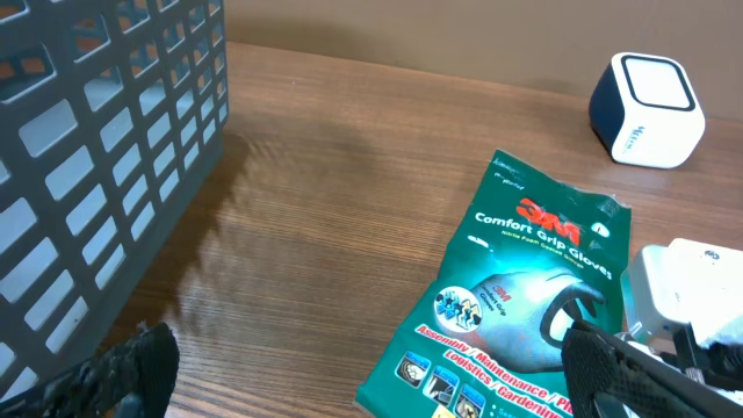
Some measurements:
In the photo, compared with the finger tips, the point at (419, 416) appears lower.
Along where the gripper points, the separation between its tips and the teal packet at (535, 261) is 16.5 centimetres.
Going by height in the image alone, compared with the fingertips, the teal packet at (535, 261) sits higher.
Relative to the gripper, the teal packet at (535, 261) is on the right.
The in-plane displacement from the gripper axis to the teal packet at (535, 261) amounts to 12.2 centimetres right and 8.6 centimetres down.
